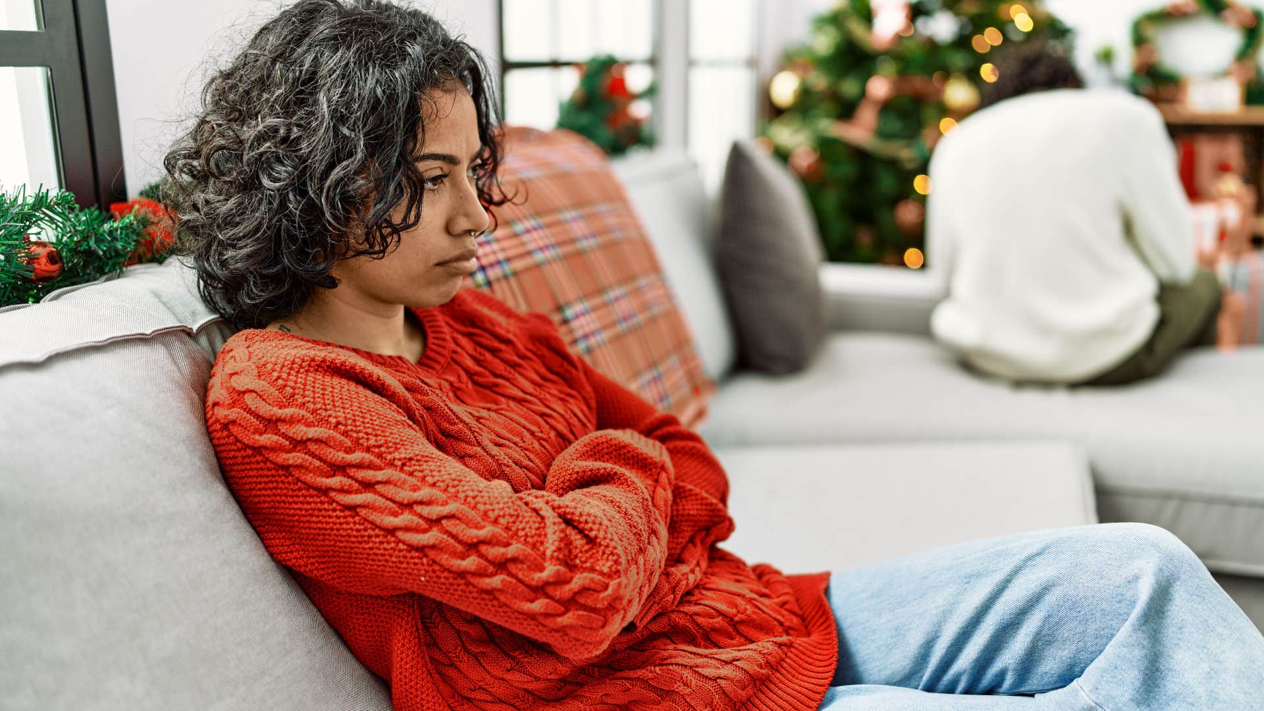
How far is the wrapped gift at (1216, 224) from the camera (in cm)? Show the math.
Opposite edges: (1209, 201), (1209, 256)
Actual span ≈ 16.0 cm
Span in the image = 256 − 201 = 55 px
Focal length ≈ 1030 px
Depth = focal length × actual span ÷ span in the image = 1030 × 16.0 ÷ 55 = 299.6 cm
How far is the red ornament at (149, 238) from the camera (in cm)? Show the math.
Opposite edges: (136, 197), (153, 261)
Actual span ≈ 7.0 cm
Span in the image = √((153 − 136)² + (261 − 197)²) = 66 px
Depth = focal length × actual span ÷ span in the image = 1030 × 7.0 ÷ 66 = 109.2 cm
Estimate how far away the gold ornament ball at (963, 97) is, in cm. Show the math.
Opposite edges: (942, 95), (979, 95)
Actual span ≈ 13.1 cm
Span in the image = 979 − 942 = 37 px
Depth = focal length × actual span ÷ span in the image = 1030 × 13.1 ÷ 37 = 364.7 cm
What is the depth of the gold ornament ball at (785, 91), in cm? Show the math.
Opposite edges: (785, 70), (785, 108)
Actual span ≈ 14.5 cm
Span in the image = 108 − 70 = 38 px
Depth = focal length × actual span ÷ span in the image = 1030 × 14.5 ÷ 38 = 393.0 cm
